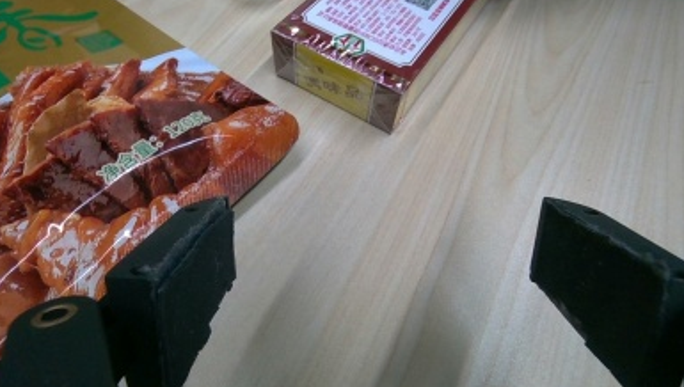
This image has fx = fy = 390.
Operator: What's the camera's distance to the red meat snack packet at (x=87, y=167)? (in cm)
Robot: 13.0 centimeters.
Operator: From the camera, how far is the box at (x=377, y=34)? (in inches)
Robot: 5.9 inches.
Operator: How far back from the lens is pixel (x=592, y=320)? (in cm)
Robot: 7.5 centimeters.
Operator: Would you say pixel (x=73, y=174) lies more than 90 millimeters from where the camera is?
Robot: Yes.
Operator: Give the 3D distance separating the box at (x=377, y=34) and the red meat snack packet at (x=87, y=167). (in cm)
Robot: 11.5 centimeters.
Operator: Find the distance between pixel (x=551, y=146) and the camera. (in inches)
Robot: 6.2 inches.
